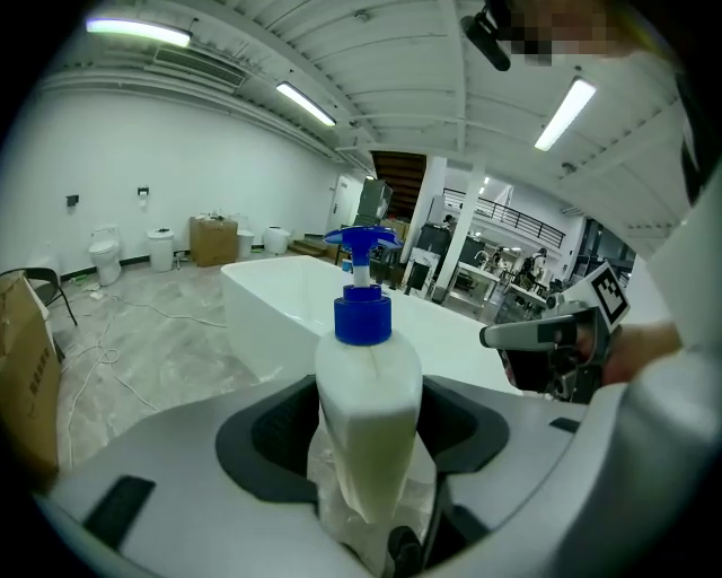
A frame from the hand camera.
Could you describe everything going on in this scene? A gripper holds a white bottle with a blue pump top in the foreground, with a white bathtub just behind it. Around it is a large white-walled room with a toilet, cardboard boxes, a chair and cables on the floor. Further back are stairs, cluttered work tables and a railing, under bright ceiling lights.
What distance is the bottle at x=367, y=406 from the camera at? 9 centimetres
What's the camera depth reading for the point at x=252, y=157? 241 centimetres
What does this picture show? It shows a gripper holding a pump bottle in front of a white bathtub in a large, workshop-like room.
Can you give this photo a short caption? Gripper holding a blue-topped pump bottle
